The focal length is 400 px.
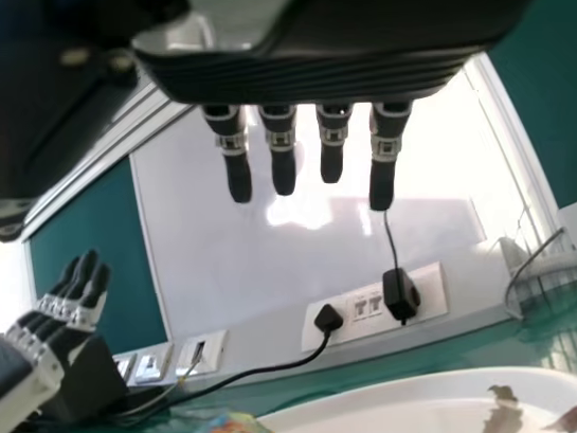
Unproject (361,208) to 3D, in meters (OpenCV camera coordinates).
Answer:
(0.117, -0.013, 0.632)

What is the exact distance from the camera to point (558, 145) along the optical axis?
0.475 metres

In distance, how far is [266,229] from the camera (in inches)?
28.55

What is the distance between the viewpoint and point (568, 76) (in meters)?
0.463

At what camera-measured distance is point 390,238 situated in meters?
0.603

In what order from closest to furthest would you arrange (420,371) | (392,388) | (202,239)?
1. (392,388)
2. (420,371)
3. (202,239)

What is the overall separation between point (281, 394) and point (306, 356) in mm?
78

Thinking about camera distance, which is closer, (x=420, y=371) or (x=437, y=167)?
(x=420, y=371)

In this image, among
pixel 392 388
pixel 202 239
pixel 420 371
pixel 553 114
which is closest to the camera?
pixel 392 388

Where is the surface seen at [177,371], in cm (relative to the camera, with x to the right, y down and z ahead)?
(-21.2, 29.5, 71.5)

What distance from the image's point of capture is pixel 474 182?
541mm

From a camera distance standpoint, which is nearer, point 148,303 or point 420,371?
point 420,371

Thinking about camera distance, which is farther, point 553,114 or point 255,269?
point 255,269

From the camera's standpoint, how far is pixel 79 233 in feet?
3.514

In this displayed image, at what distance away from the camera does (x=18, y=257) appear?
1278 millimetres

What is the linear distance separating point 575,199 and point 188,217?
27.74 inches

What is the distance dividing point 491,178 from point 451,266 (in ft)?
0.468

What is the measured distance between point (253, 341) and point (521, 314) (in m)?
0.415

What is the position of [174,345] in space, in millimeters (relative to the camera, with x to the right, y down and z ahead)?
(-236, 266, 781)

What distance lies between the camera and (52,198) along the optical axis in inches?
45.18

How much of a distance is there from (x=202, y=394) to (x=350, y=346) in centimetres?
24.7

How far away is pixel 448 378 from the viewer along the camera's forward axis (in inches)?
9.73

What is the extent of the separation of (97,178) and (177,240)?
36.3 cm
